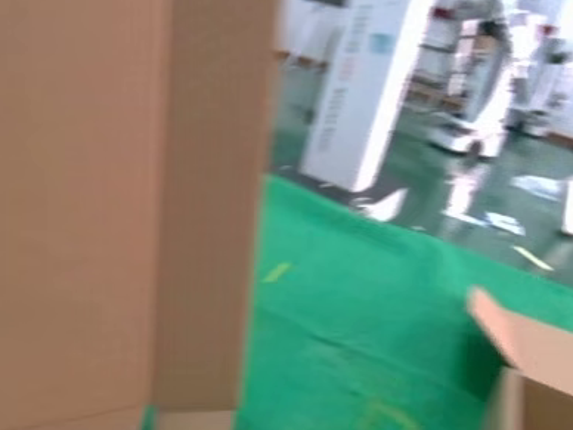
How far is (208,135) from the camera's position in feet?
0.865

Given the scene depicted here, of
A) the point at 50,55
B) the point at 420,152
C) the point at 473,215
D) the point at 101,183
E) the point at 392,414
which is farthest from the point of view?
the point at 420,152

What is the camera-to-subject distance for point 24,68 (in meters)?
0.218

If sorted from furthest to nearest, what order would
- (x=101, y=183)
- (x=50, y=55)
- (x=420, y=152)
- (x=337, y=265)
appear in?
1. (x=420, y=152)
2. (x=337, y=265)
3. (x=101, y=183)
4. (x=50, y=55)

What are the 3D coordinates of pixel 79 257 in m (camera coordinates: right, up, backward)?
(-0.093, -0.019, -0.255)

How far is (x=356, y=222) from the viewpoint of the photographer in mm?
707

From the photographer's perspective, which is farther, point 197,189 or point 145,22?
point 197,189

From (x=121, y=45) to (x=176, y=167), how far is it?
0.057m

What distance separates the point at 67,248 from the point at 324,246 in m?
0.399

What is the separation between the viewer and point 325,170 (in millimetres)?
2407

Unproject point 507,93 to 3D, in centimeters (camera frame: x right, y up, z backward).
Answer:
(174.0, 95.0, -474.8)

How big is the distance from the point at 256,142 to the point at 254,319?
0.715ft

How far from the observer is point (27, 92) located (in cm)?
22.1

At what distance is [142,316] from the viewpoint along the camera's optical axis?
11.15 inches

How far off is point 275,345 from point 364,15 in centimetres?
199.4

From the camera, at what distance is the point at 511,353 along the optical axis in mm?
398

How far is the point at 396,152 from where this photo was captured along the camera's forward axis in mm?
4383

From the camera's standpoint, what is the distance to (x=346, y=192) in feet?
7.879

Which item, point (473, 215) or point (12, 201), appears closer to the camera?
point (12, 201)

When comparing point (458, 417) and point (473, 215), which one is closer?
point (458, 417)

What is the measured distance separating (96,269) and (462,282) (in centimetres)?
45.1

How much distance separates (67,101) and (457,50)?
310.3 cm

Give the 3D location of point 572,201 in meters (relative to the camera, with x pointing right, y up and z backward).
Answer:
(1.760, 0.077, -3.666)
